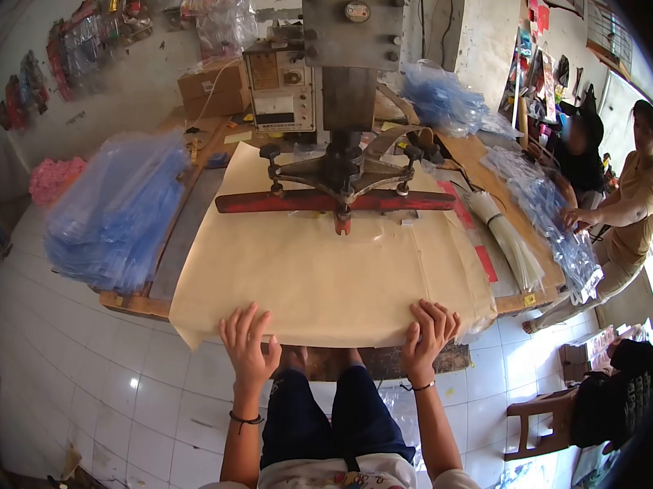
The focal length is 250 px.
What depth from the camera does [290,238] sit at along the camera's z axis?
48.1 centimetres

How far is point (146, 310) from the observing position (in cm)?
36.3

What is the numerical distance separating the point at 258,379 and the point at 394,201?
1.341ft

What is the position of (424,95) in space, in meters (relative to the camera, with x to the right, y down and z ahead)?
(0.367, -0.528, 0.736)

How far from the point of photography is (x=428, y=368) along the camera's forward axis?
1.228 feet

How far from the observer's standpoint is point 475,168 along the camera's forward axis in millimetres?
665

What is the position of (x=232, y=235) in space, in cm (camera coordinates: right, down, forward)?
(-18.8, -1.9, 47.9)

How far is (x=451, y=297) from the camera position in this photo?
40.3cm

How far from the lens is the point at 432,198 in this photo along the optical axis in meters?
0.480

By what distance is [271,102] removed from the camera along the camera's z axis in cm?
51.8

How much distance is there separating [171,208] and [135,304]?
22.4cm

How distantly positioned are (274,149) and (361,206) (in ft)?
0.649

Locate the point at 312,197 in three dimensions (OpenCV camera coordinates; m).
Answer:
(-0.025, -0.086, 0.453)

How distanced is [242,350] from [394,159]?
0.587m

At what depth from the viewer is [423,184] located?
22.96 inches

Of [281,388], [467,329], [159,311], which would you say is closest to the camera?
[159,311]

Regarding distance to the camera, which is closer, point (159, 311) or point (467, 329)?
point (159, 311)

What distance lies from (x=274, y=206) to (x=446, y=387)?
1.199m

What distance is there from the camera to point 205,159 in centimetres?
64.6

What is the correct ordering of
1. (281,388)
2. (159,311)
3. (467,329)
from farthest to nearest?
(281,388), (467,329), (159,311)

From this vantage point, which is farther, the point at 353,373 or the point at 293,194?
the point at 353,373

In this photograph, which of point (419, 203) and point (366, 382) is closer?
point (419, 203)

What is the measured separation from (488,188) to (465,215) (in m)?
0.189
